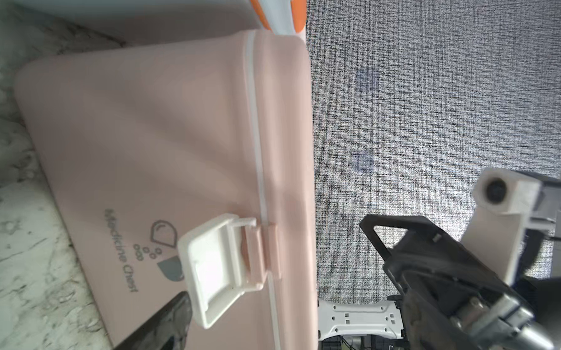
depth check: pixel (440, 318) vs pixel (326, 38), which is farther Pixel (326, 38), by depth.
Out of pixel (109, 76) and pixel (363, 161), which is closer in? pixel (109, 76)
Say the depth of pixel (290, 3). It's roughly 119 mm from the lens.
